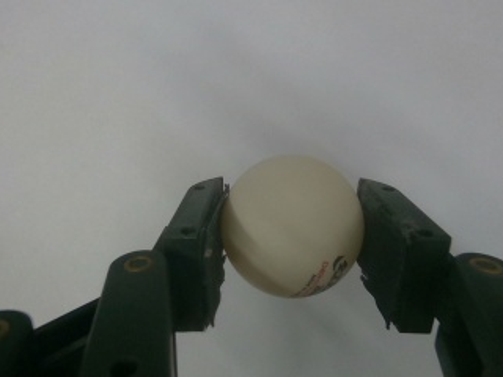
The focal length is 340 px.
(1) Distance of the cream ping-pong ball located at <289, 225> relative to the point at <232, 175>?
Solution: Around 4.5 inches, point to point.
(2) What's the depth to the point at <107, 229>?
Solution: Around 7.0 inches.
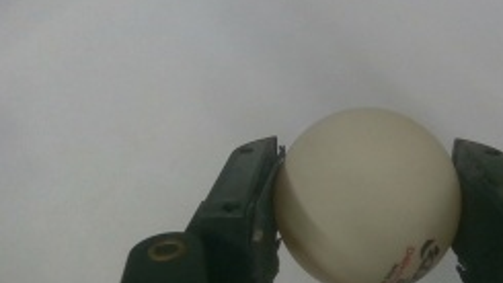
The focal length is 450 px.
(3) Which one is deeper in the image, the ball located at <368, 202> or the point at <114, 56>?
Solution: Looks like the point at <114, 56>.
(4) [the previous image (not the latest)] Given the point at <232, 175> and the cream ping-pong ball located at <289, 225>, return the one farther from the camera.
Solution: The point at <232, 175> is the more distant one.
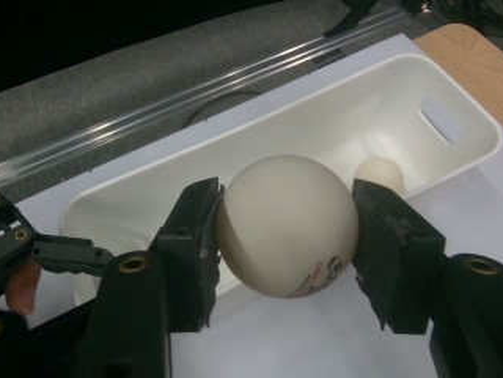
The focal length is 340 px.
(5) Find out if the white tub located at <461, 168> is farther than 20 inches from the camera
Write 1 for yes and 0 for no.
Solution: 0
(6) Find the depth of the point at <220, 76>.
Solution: 48.6 inches or so.
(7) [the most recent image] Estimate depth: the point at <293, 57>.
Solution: 49.3 inches from the camera.
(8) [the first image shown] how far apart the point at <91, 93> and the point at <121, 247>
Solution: Roughly 3.5 inches in a straight line.
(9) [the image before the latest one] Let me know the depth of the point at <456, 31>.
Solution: 9.8 inches from the camera.
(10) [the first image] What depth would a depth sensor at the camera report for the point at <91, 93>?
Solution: 7.6 inches.
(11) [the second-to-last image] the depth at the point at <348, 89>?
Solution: Close to 9.7 inches.
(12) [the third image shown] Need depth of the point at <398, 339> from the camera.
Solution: Around 9.9 inches.
